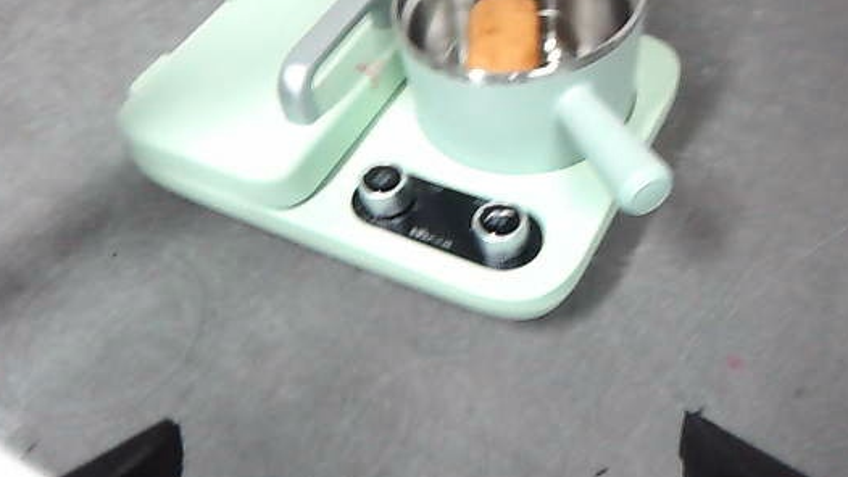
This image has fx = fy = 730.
[request] How far does the hand need to go straight ahead to be even with the orange-brown potato seen at (502, 31), in centimeters? Digits only.
[reply] 35.7
[request] What is the two-direction offset between the gripper axis and the orange-brown potato seen at (502, 31), in centimeters? Digits only. Count left and down as positive.
[reply] -4.3, -4.6
